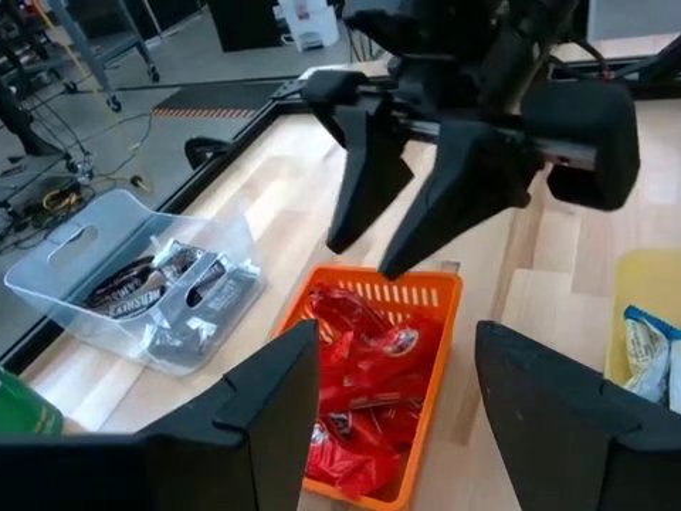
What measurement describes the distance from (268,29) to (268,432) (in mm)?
4821

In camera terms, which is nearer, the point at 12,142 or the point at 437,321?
the point at 437,321

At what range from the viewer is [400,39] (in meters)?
0.213

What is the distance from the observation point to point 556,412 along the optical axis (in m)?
0.070

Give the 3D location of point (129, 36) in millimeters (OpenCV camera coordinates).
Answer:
(-2013, -2099, 4464)

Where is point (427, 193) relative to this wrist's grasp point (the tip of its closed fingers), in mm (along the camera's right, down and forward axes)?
(26, -48, 99)

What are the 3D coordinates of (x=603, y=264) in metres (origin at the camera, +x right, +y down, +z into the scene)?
(0.203, 0.007, 0.346)

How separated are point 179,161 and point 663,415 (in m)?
3.192

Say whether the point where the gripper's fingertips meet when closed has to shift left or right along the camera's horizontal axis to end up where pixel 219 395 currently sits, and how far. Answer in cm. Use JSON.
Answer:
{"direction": "left", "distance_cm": 3.2}

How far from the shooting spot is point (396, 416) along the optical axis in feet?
0.893

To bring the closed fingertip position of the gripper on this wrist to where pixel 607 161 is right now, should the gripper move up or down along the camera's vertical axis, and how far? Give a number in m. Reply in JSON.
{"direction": "up", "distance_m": 0.056}

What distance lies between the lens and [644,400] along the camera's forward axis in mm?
66

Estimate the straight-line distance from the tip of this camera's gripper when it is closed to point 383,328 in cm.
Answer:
20.7

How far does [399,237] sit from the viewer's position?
8.36 inches

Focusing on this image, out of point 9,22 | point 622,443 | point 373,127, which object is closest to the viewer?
point 622,443

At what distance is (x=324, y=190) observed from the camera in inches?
20.95

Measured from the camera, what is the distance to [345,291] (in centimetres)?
32.4

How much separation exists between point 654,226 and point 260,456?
1.316ft

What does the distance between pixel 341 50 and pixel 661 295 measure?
3866 millimetres

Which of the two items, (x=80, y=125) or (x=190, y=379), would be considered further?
(x=80, y=125)

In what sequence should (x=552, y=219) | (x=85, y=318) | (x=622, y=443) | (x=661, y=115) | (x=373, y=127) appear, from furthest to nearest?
(x=661, y=115), (x=552, y=219), (x=85, y=318), (x=373, y=127), (x=622, y=443)

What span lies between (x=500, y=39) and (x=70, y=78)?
16.998ft

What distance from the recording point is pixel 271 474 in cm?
6.7

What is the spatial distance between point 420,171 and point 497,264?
17.9 cm

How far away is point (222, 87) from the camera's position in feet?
12.593

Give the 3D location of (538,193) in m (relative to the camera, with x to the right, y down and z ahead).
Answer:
(0.187, -0.058, 0.427)
